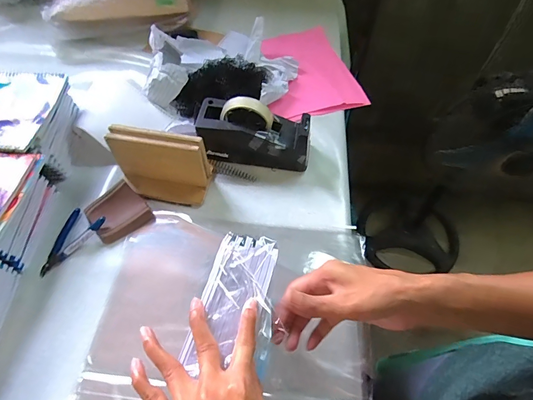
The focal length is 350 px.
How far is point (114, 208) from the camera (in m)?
0.591
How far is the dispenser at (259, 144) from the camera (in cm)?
63.6
